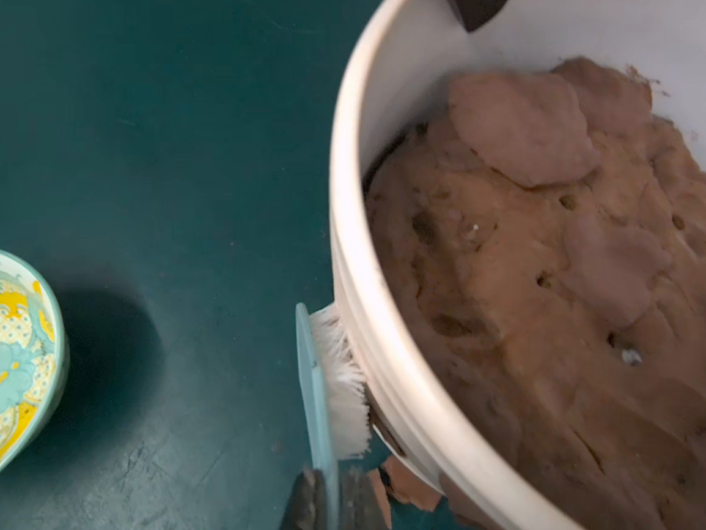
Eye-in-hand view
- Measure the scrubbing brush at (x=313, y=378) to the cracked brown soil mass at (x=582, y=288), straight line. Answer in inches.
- ~4.5 inches
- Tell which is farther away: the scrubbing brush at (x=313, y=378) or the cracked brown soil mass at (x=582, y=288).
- The cracked brown soil mass
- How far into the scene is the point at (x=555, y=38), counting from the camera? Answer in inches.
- ~7.2 inches
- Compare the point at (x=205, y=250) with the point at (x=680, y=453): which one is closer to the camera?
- The point at (x=680, y=453)
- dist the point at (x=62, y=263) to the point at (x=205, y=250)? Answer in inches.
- ~3.8 inches
